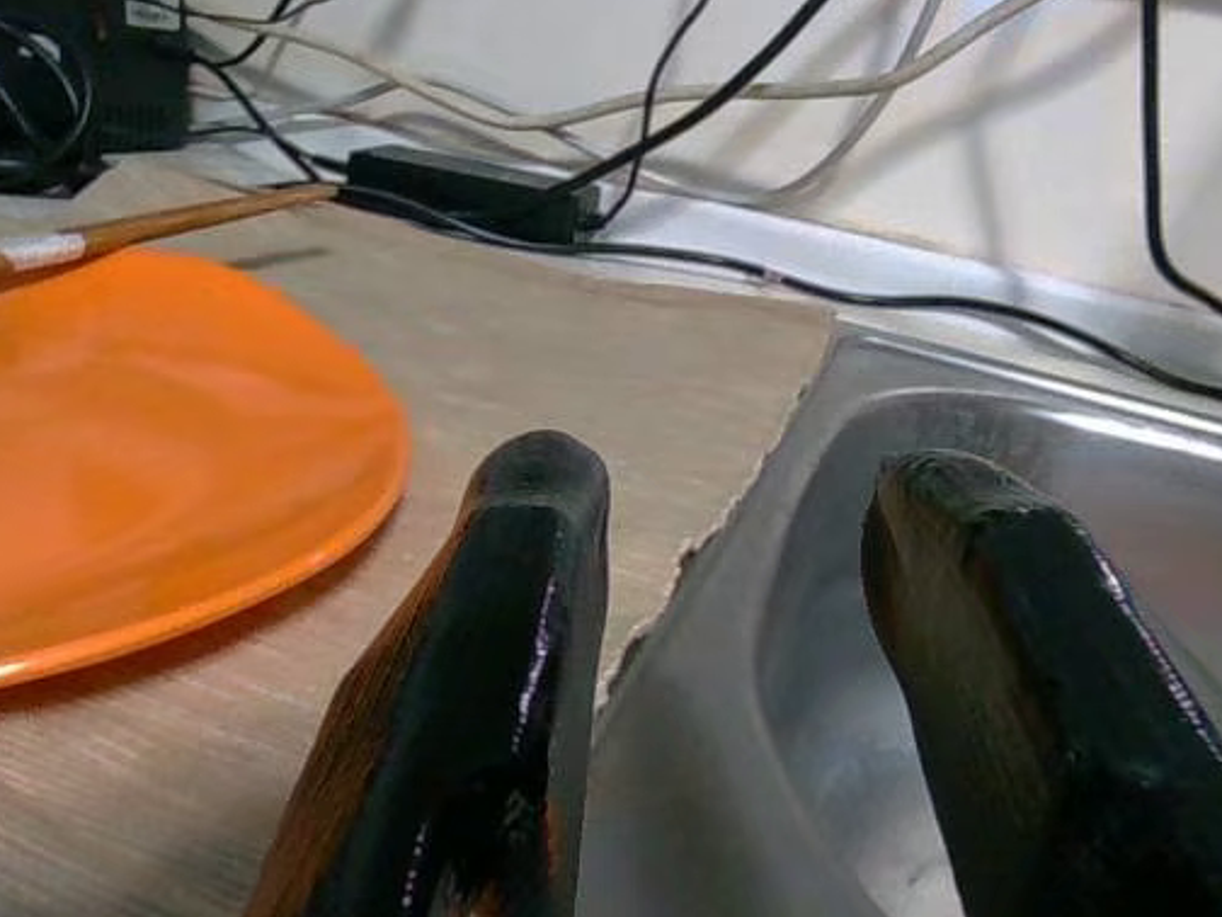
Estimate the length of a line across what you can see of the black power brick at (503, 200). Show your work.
True size ≈ 14.1 cm
Endpoints: (347, 171), (592, 217)
Apparent size = √((592 − 347)² + (217 − 171)²) = 249 px
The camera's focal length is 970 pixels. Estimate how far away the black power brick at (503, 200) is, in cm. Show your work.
Distance = focal length × true size ÷ apparent size = 970 × 14.1 ÷ 249 = 54.9 cm
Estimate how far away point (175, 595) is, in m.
0.155
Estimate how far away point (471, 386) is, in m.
0.308
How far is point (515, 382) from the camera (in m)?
0.320
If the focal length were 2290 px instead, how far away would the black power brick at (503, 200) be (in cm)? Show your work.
Distance = focal length × true size ÷ apparent size = 2290 × 14.1 ÷ 249 = 129.7 cm
